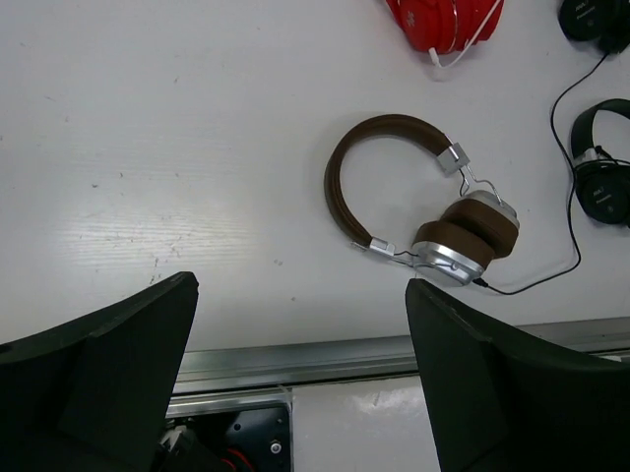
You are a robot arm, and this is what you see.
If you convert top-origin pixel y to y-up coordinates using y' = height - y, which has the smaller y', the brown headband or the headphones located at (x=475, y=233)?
the headphones
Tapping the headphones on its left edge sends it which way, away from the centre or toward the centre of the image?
away from the centre
